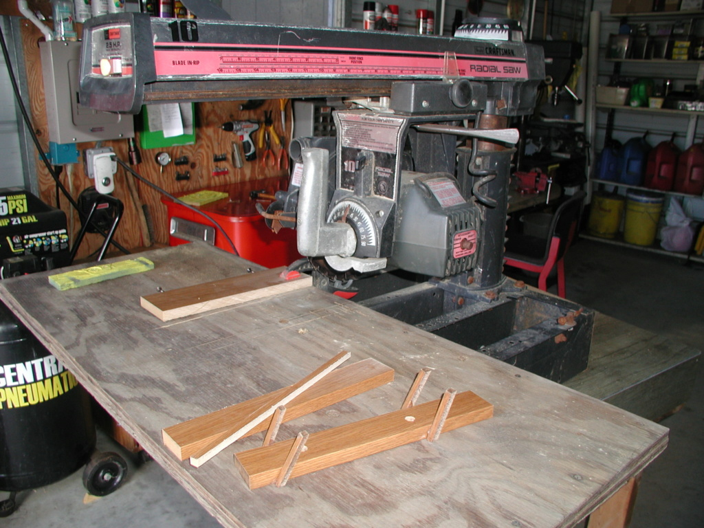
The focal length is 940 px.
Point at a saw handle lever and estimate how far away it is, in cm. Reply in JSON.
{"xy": [475, 133], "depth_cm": 157.2}
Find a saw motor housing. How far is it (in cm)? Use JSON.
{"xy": [392, 187], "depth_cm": 154.8}
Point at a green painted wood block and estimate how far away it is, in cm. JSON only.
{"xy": [99, 273], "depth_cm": 174.5}
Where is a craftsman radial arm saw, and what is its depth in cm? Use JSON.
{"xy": [376, 157], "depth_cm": 154.8}
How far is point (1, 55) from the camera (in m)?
2.311
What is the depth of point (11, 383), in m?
1.993
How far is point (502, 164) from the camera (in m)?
1.756
